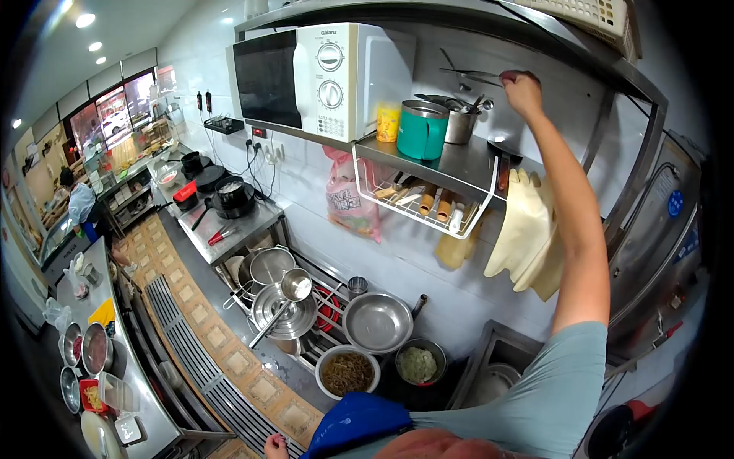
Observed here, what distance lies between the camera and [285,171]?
1.22 meters

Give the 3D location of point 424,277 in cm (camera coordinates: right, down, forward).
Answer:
(30.8, 28.6, 102.9)

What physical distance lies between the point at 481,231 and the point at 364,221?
17.34 inches

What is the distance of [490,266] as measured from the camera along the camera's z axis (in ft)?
1.41

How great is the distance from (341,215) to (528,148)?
0.69m

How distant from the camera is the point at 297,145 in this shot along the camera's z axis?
1045 mm

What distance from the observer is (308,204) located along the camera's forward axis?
1.31m

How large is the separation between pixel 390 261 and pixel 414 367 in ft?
2.56

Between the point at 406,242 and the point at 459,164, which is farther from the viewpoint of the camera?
the point at 406,242

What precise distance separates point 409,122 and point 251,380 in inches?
67.63

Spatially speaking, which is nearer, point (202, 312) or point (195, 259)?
point (202, 312)

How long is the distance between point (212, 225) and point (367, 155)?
1244mm

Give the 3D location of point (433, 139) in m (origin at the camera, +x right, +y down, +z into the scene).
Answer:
(0.150, -0.148, 0.430)

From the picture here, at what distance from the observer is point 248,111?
3.977ft

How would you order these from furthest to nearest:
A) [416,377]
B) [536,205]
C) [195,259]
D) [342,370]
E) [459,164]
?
1. [195,259]
2. [416,377]
3. [342,370]
4. [459,164]
5. [536,205]

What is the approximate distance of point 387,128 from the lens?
0.48 metres

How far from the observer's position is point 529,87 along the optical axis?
28.9cm

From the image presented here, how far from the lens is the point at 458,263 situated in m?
0.74

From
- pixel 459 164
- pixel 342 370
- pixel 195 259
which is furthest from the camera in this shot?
pixel 195 259

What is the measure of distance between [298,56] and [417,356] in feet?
5.27

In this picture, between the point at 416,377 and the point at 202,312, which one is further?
the point at 202,312

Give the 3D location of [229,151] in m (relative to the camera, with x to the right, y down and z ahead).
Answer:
(-0.930, -0.461, 1.483)

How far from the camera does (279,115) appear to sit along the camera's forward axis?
119.9cm
